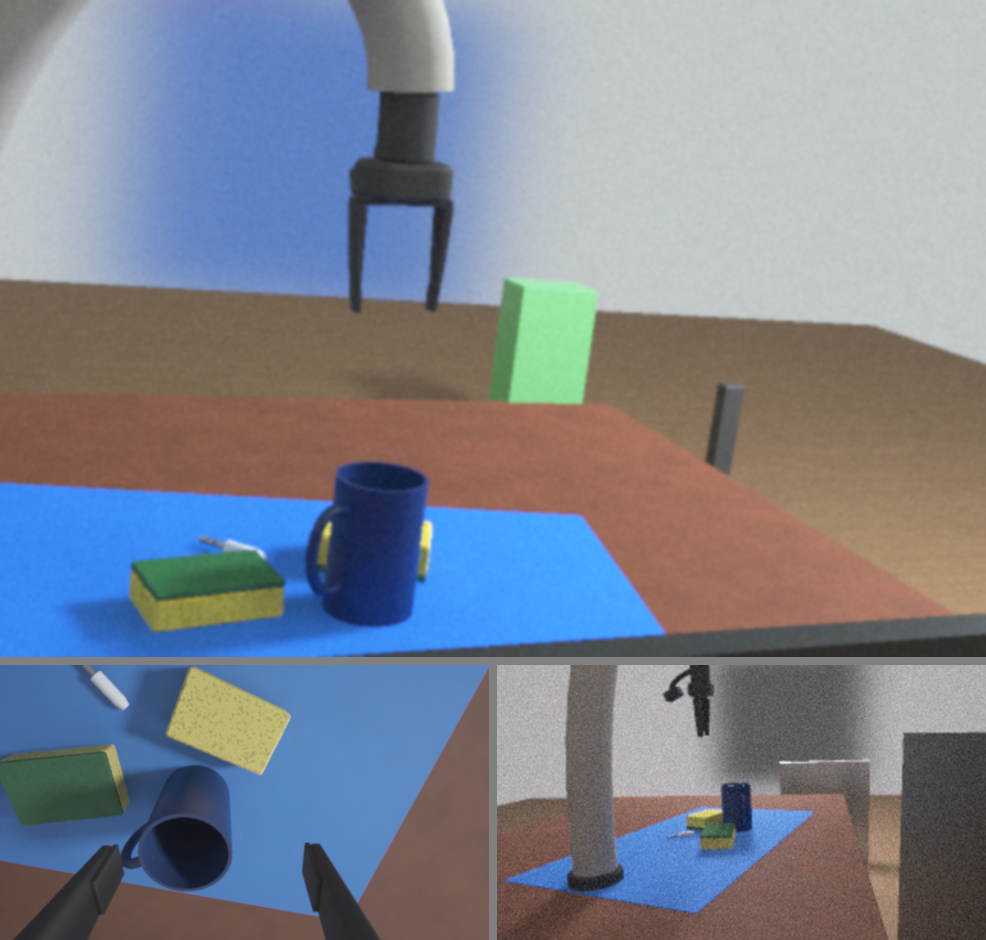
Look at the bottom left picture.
In this image, the depth of the mug at (185, 839) is roughly 33.8 centimeters.
In camera coordinates, the sponge at (226, 721) has a depth of 29.0 centimeters.
The plug at (107, 687) appears at a camera distance of 29.2 centimeters.
